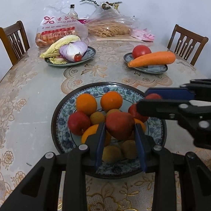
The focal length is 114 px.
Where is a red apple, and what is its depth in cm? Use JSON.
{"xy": [119, 124], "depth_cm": 10.6}
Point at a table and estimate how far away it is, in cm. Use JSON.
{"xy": [31, 89], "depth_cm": 21.3}
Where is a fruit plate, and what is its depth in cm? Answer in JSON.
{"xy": [60, 118], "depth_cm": 15.6}
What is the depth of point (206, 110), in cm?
6.7
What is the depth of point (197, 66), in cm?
101.6
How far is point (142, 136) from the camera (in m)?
0.09
